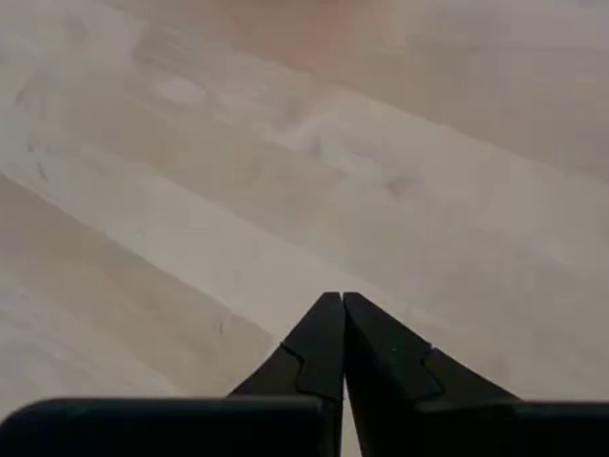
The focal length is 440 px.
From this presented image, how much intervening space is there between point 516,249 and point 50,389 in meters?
0.26

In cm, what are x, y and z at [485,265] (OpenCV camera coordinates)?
(8.7, 1.8, 21.1)

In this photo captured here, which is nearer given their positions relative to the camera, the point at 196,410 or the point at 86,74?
the point at 196,410

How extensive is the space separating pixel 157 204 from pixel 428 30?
18.6cm

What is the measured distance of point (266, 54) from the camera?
0.889 ft

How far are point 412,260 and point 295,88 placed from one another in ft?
0.40

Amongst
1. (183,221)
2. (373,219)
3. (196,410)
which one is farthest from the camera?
(183,221)

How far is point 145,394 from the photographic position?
0.741 ft

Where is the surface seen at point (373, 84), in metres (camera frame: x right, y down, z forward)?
(0.039, -0.082, 0.251)

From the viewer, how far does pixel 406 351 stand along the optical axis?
0.07 meters

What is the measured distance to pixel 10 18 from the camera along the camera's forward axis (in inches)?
12.90

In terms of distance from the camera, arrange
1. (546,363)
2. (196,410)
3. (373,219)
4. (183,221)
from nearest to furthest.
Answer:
(196,410) < (546,363) < (373,219) < (183,221)

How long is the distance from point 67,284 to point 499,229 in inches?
9.41

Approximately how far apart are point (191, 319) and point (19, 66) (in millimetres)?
233

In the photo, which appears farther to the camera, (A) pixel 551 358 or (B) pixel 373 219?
(B) pixel 373 219

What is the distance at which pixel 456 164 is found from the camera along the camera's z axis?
22.8 centimetres

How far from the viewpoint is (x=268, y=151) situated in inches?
9.92

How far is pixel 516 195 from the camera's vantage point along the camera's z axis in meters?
0.22

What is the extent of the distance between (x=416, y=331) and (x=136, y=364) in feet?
0.48

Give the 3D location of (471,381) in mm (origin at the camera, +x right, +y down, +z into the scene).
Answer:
(24, 22, 63)

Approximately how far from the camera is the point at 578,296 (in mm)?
199

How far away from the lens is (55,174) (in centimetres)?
27.8
